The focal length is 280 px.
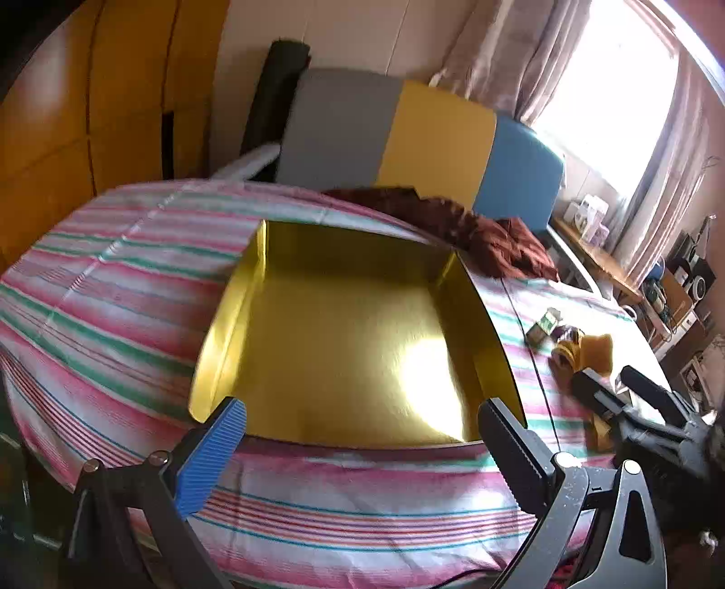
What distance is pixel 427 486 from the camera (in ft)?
0.665

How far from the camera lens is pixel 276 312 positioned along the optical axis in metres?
0.303

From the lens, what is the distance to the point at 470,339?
321 mm

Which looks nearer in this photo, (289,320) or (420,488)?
(420,488)

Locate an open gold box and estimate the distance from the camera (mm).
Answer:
[344, 344], 295 mm

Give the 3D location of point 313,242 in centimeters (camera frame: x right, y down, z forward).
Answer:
(-6.5, -10.3, 37.1)

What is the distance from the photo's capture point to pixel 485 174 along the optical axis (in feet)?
2.872

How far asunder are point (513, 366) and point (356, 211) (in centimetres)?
39.0

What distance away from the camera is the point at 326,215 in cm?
48.5

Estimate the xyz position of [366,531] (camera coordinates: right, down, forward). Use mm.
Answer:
(5, 166, 170)

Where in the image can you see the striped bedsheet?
(113, 281)

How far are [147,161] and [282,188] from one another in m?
0.723

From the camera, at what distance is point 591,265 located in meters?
0.869

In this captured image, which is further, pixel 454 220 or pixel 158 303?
pixel 454 220

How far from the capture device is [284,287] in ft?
1.095

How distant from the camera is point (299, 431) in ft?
0.720

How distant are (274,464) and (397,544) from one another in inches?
4.70

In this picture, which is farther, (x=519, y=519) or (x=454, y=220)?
(x=454, y=220)

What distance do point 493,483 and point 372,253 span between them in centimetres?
32.8
